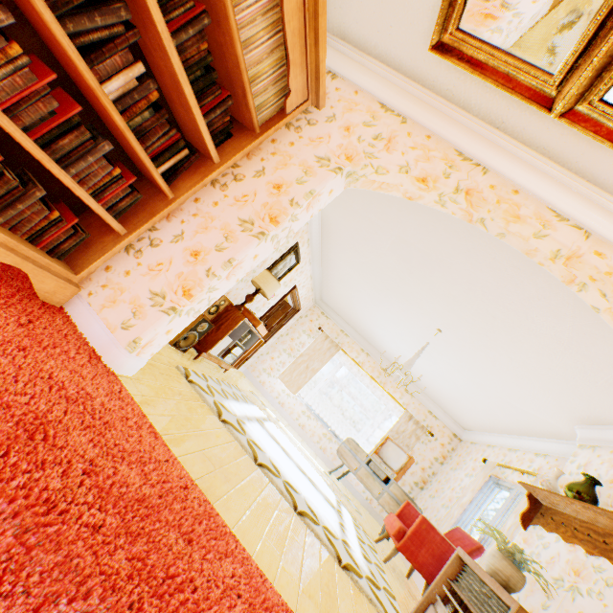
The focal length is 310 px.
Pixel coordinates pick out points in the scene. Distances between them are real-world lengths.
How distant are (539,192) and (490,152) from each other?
1.51 ft

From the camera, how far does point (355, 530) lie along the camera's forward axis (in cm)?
441

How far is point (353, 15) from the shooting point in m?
2.53

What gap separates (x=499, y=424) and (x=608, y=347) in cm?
389

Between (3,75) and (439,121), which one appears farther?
(439,121)

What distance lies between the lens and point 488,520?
5628 cm

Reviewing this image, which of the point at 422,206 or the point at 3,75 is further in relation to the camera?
the point at 422,206

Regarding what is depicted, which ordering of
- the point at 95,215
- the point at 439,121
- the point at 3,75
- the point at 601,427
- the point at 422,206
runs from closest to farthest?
the point at 3,75
the point at 95,215
the point at 439,121
the point at 422,206
the point at 601,427

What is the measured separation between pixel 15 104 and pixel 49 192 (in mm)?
721

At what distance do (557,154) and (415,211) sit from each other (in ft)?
5.08

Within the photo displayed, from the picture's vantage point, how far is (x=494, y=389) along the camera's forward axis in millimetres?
5270

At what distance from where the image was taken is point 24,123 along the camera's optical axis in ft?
4.59

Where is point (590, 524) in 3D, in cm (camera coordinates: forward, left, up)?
(311, -288, -221)

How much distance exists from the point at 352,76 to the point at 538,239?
2067mm

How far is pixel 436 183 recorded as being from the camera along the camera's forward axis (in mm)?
2357

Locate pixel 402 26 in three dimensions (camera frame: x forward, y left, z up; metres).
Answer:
(2.31, -0.73, 2.12)

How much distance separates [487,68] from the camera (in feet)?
6.81

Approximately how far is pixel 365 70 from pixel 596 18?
5.21 ft

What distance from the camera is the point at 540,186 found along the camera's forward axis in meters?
2.22

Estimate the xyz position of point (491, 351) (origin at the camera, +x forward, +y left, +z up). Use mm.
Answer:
(4523, -2735, -671)

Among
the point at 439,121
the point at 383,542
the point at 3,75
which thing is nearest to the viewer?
the point at 3,75

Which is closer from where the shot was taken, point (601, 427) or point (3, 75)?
point (3, 75)

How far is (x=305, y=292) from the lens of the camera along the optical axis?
26.8ft
